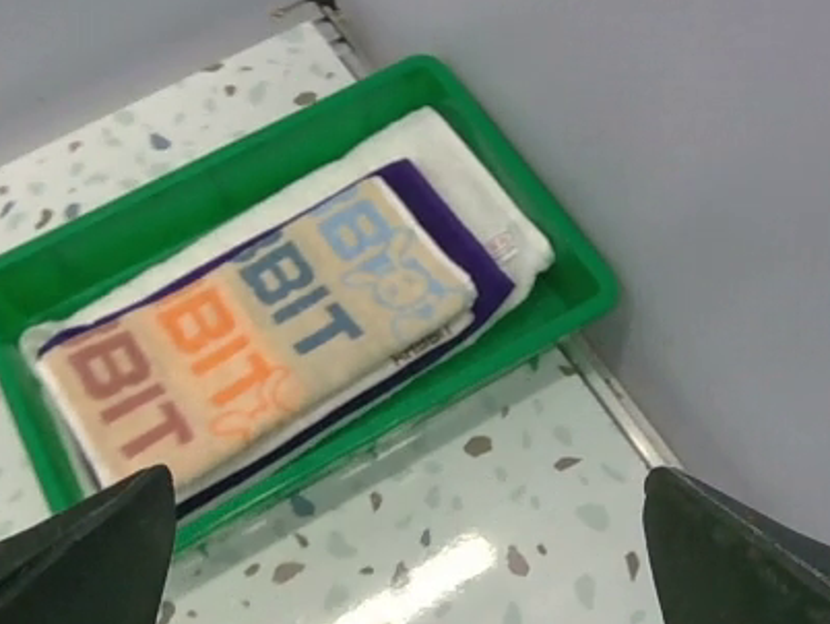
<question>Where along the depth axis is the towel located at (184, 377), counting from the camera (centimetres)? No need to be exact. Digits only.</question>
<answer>51</answer>
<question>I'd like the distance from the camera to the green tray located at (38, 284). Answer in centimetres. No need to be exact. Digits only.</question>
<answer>56</answer>
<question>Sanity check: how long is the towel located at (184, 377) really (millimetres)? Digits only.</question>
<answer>254</answer>
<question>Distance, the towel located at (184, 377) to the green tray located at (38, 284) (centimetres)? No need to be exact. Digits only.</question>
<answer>15</answer>
